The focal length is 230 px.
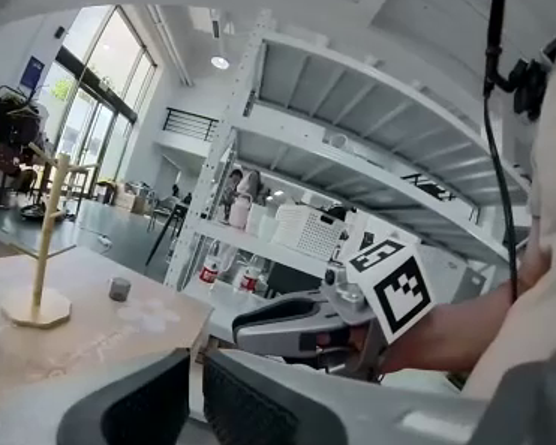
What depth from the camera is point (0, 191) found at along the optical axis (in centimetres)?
138.2

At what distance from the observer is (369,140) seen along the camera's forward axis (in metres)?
1.513

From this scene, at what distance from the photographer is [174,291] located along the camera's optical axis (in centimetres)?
70.5

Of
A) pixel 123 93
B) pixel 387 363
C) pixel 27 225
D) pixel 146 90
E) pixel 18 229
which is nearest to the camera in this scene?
pixel 387 363

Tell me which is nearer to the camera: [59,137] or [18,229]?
[18,229]

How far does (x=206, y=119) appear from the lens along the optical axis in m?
6.106

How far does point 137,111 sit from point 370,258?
7006mm

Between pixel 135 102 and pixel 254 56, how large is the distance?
6209mm

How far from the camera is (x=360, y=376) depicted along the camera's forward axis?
0.691 ft

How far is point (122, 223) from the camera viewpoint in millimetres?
3202

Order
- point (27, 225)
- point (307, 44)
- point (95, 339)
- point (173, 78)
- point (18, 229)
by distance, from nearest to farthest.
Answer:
point (95, 339), point (307, 44), point (18, 229), point (27, 225), point (173, 78)

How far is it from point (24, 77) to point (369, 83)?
4044 mm

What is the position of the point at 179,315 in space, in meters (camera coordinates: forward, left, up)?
(0.570, 0.271, -0.269)

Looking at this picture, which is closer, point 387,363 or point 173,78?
point 387,363

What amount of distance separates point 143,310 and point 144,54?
7009 mm

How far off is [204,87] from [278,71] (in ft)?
20.551

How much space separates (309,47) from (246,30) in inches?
205.74

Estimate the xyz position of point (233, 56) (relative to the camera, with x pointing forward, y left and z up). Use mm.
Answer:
(5489, 944, 4598)

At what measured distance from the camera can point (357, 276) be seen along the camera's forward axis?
21.8 cm

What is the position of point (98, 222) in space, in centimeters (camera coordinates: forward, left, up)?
(266.3, 263.1, 4.1)

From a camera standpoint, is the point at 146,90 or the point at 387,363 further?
the point at 146,90

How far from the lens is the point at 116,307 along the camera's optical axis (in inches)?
17.66

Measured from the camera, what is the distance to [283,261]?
841mm
